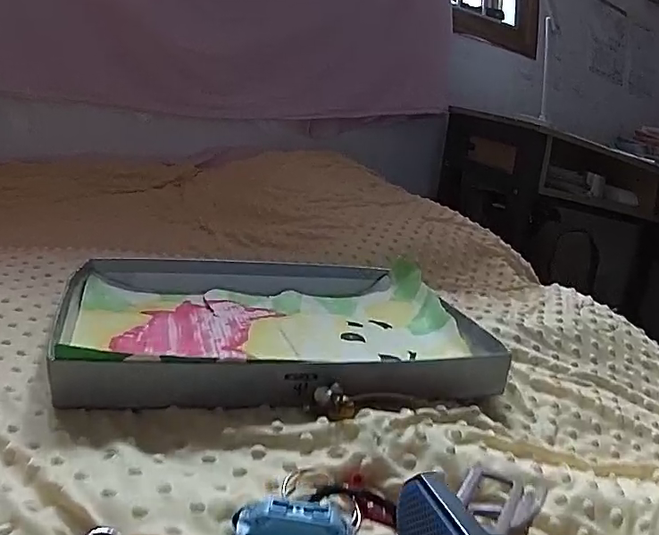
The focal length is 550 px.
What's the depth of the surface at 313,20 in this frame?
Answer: About 126.9 centimeters from the camera.
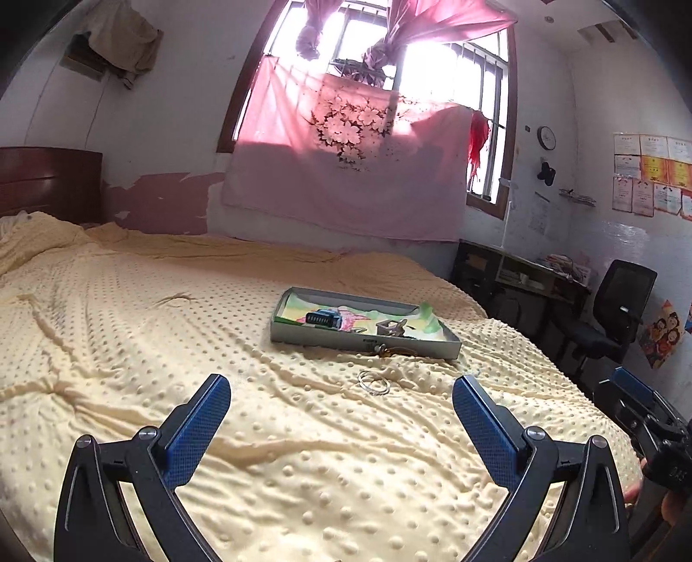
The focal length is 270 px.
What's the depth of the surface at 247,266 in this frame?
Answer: About 102.4 centimeters from the camera.
